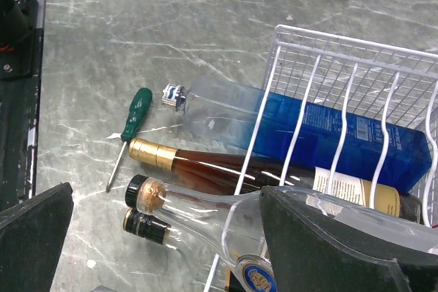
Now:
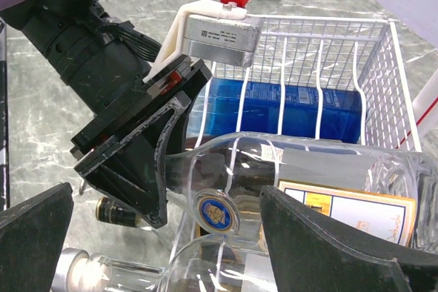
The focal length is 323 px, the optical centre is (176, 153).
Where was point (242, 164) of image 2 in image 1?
hidden
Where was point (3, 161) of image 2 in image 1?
[32, 142]
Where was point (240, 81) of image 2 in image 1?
[292, 99]
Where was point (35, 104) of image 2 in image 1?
[69, 84]
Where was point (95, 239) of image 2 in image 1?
[117, 242]
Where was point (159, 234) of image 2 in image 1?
[184, 253]
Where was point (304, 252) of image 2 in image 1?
on the gripper
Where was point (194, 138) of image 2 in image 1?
[235, 156]
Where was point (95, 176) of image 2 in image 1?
moved
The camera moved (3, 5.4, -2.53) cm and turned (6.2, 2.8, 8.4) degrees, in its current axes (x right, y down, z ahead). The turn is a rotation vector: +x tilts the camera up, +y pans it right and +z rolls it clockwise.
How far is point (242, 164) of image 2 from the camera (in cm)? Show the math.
Match in image 1: hidden, so can't triangulate
Depth by eye ~ 22.5 cm
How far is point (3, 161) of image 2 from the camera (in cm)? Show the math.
Match in image 1: (32, 142)
Lens distortion: small
With the camera's turn undone = (32, 142) rotated by (-6.2, -2.8, -8.4) degrees = (14, 200)
Parallax in y = 200 - 161 = 39 px
Pixels from centre = 200 - 153 = 47 px
Depth = (focal length * move down - pixels from centre * move ahead) / parallax = (323 * 5.4 - 47 * (-2.53)) / 39 = (1744.2 - (-118.91)) / 39 = 1863.11 / 39 = 47.8 cm
